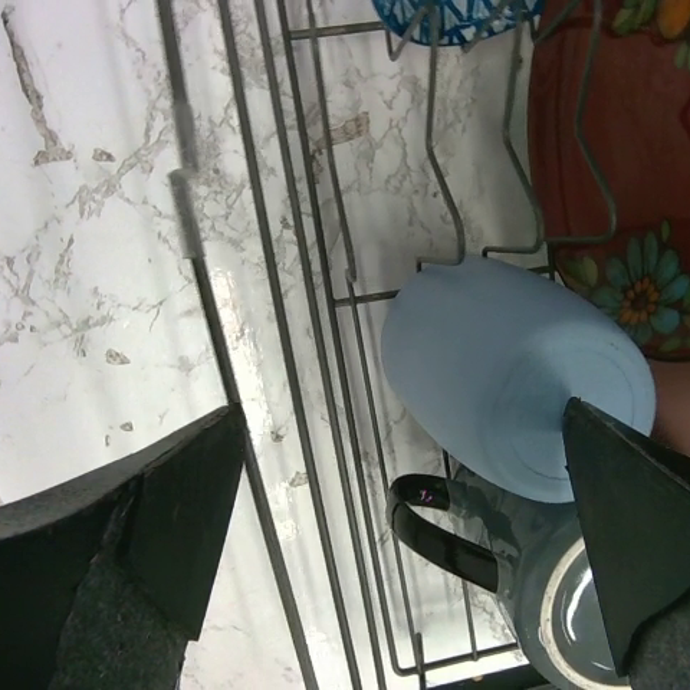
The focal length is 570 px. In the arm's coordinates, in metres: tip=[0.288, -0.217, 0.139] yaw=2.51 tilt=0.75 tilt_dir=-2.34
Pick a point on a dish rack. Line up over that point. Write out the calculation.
Dish rack: at (345, 355)
Where the gripper would land: (382, 367)
Error right in the image ~ -0.014 m
Error up in the image ~ -0.003 m
Image right, in the arm's axes = (cos(yaw), sin(yaw)) = (cos(2.51), sin(2.51)) = (-0.807, 0.590)
Image up, in the arm's axes = (-sin(yaw), cos(yaw)) = (-0.590, -0.807)
Move = error right * image right + error up * image up = -0.014 * (-0.807, 0.590) + (-0.003) * (-0.590, -0.807) = (0.013, -0.006) m
New position = tip + move = (0.288, -0.217) + (0.013, -0.006) = (0.301, -0.223) m
Distance to move = sqrt(0.013**2 + (-0.006)**2) = 0.014 m
Lined up to begin with (within 0.02 m)? 0.014 < 0.02, so yes
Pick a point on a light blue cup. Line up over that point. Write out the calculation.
Light blue cup: at (489, 345)
Where the gripper would land: (382, 367)
Error right in the image ~ 0.025 m
Error up in the image ~ 0.017 m
Image right, in the arm's axes = (cos(yaw), sin(yaw)) = (cos(2.51), sin(2.51)) = (-0.807, 0.590)
Image up, in the arm's axes = (-sin(yaw), cos(yaw)) = (-0.590, -0.807)
Move = error right * image right + error up * image up = 0.025 * (-0.807, 0.590) + 0.017 * (-0.590, -0.807) = (-0.030, 0.001) m
New position = tip + move = (0.288, -0.217) + (-0.030, 0.001) = (0.258, -0.216) m
Distance to move = sqrt((-0.030)**2 + 0.001**2) = 0.030 m
Lined up to begin with (within 0.02 m)? 0.030 >= 0.02, so no
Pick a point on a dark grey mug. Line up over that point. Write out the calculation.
Dark grey mug: at (518, 549)
Where the gripper would land: (382, 367)
Error right in the image ~ 0.042 m
Error up in the image ~ -0.056 m
Image right, in the arm's axes = (cos(yaw), sin(yaw)) = (cos(2.51), sin(2.51)) = (-0.807, 0.590)
Image up, in the arm's axes = (-sin(yaw), cos(yaw)) = (-0.590, -0.807)
Move = error right * image right + error up * image up = 0.042 * (-0.807, 0.590) + (-0.056) * (-0.590, -0.807) = (-0.001, 0.070) m
New position = tip + move = (0.288, -0.217) + (-0.001, 0.070) = (0.287, -0.147) m
Distance to move = sqrt((-0.001)**2 + 0.070**2) = 0.070 m
Lined up to begin with (within 0.02 m)? 0.070 >= 0.02, so no
